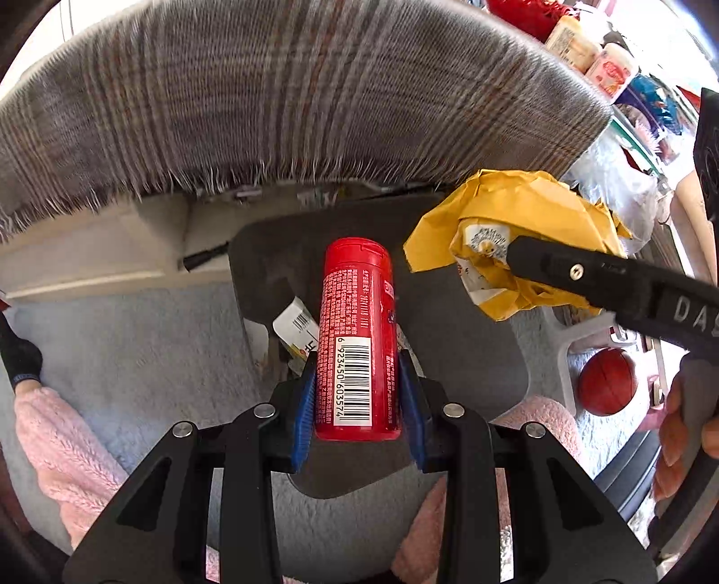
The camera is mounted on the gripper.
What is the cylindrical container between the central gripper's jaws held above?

A dark grey bin or tray

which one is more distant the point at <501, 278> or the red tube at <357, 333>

The point at <501, 278>.

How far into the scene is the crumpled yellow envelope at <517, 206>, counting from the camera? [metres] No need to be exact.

0.11m.

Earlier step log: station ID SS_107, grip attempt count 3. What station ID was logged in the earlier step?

The station ID logged was SS_107.

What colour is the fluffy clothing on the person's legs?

Light pink

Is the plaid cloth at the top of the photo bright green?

No, the plaid cloth is mostly grey and brown.

